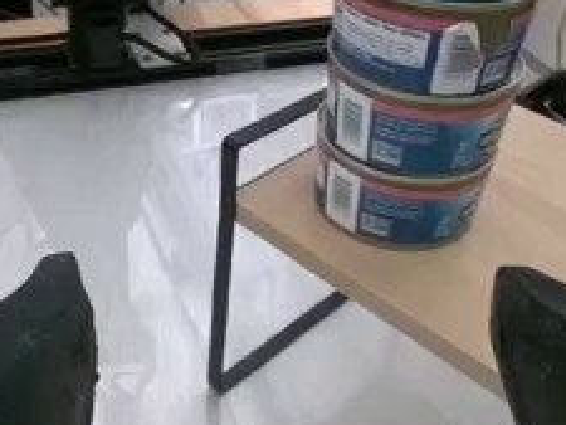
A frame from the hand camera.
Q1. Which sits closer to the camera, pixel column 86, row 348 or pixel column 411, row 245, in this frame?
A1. Going with pixel column 86, row 348.

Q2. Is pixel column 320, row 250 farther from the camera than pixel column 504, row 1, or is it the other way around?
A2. The farther one is pixel column 320, row 250.

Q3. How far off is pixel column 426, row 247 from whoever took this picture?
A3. Estimated at 39.5 cm.

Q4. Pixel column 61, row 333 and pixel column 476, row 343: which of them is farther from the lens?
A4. My answer is pixel column 476, row 343.

